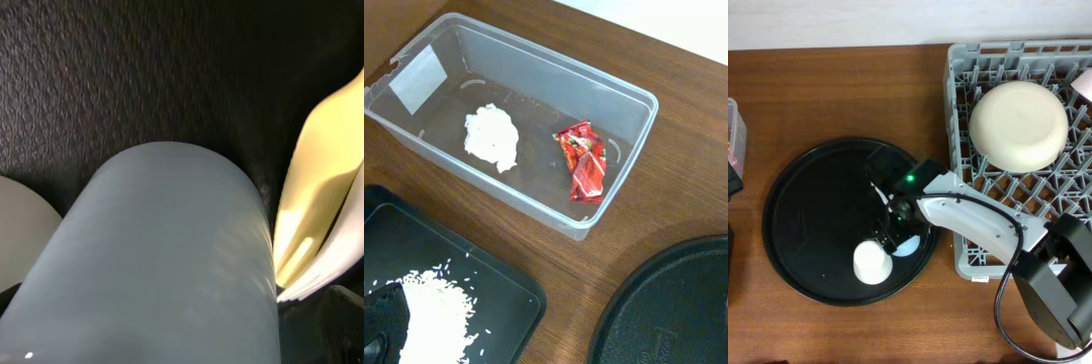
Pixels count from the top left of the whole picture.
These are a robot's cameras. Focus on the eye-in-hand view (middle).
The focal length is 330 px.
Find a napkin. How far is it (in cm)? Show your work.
Location: (491, 137)
Endpoints: (491, 103), (491, 163)
Size in the image = 163 - 103 = 60 px
Real size ≈ 7.8 cm
Depth = focal length · real size / size in the image = 330 · 7.8 / 60 = 42.9 cm
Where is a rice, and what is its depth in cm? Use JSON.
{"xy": [433, 310], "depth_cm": 36.7}
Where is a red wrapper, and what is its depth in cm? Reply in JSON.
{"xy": [582, 159], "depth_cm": 41.8}
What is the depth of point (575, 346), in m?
0.357
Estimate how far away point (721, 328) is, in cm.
36.1
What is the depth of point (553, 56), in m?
0.418
